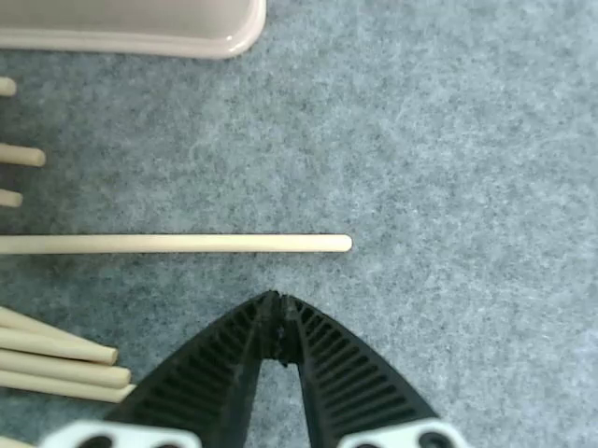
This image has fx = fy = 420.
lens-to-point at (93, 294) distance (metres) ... 0.135
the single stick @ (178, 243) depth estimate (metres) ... 0.135
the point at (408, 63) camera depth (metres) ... 0.154
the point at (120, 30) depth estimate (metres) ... 0.143
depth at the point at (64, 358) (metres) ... 0.130
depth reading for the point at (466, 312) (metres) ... 0.142
